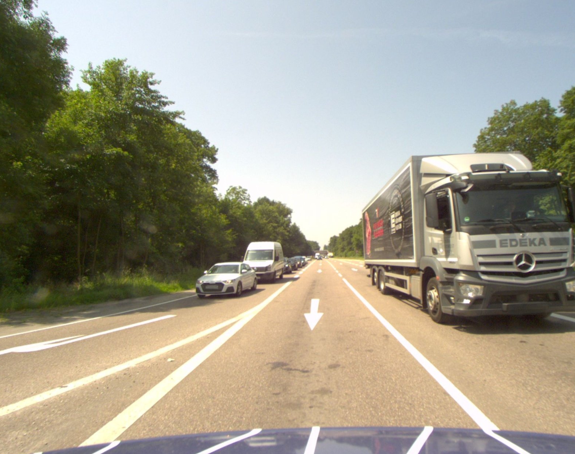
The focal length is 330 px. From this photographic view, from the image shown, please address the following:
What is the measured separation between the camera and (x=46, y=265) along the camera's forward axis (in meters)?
29.3

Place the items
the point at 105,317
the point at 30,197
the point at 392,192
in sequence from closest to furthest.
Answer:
the point at 392,192
the point at 105,317
the point at 30,197

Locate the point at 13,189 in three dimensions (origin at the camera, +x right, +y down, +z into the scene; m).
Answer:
(-9.93, -1.29, 13.41)

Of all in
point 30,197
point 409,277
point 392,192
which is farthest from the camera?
point 30,197

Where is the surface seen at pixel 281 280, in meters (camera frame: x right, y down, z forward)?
(-0.26, 3.83, 23.58)

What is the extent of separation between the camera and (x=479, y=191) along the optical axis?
20.7 feet

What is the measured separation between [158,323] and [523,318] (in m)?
8.60

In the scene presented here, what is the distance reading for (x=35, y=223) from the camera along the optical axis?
15075 millimetres

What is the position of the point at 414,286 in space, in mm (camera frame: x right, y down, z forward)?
(3239, 1507, 8000)

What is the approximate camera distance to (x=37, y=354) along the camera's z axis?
6577mm

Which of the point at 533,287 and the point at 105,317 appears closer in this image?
the point at 533,287

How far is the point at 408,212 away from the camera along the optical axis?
818cm

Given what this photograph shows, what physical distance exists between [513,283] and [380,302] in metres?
5.34

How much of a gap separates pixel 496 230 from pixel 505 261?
60 cm

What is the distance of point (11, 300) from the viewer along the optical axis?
12196 mm

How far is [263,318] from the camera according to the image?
9.19 meters

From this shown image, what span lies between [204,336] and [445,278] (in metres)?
5.35

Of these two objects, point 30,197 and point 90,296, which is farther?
point 30,197

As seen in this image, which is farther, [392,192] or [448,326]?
[392,192]

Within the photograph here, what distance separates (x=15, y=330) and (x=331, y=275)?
1964cm

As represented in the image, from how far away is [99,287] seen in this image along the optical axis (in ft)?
52.6

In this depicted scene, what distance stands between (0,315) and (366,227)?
1332 centimetres

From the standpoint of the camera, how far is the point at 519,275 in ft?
18.9
